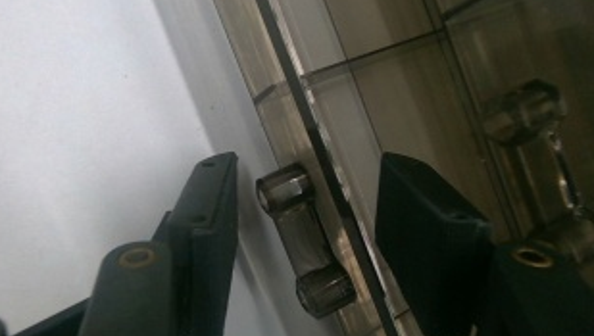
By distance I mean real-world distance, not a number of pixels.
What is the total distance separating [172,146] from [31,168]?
0.033 m

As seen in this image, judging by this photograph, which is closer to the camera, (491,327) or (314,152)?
(491,327)

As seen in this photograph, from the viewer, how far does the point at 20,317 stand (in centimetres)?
9.0

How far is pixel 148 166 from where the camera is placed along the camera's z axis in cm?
10.3

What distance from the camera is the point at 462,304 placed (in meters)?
0.070

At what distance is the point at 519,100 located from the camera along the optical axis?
7.8cm

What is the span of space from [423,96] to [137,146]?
8.4 cm

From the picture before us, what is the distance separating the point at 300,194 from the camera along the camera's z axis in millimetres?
84

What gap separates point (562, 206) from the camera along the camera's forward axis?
0.081 metres

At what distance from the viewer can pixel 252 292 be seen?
111 mm

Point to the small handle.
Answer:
(308,239)

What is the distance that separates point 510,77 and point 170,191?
80mm

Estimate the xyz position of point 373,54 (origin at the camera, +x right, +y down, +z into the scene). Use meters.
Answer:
(0.022, -0.033, 0.125)

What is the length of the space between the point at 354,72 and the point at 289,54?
35 mm

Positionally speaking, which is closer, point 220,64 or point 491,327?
point 491,327

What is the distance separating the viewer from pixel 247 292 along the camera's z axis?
0.111 m

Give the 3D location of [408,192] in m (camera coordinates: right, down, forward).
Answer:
(0.020, 0.005, 0.080)
